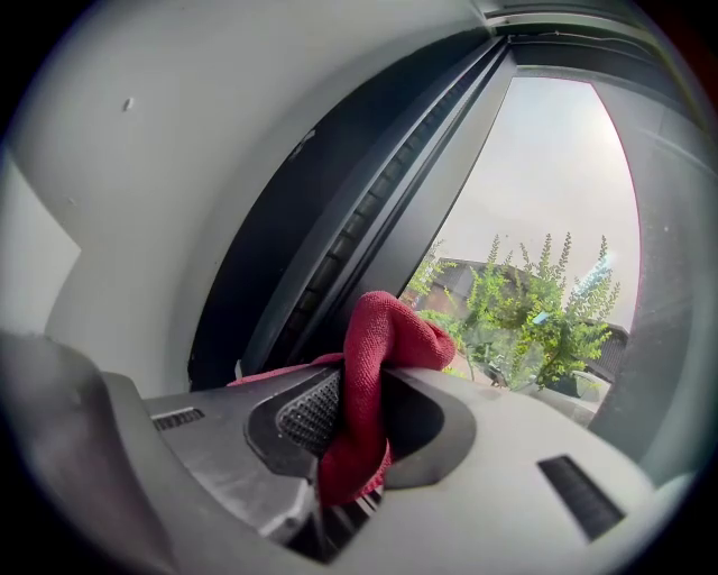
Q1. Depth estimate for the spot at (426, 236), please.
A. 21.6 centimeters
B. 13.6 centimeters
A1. B

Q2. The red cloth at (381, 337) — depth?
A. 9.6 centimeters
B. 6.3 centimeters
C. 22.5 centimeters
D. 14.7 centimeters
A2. A

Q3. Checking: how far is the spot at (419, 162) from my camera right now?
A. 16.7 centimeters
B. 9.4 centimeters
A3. B

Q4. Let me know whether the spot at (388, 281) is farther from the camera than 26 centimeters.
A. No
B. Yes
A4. A

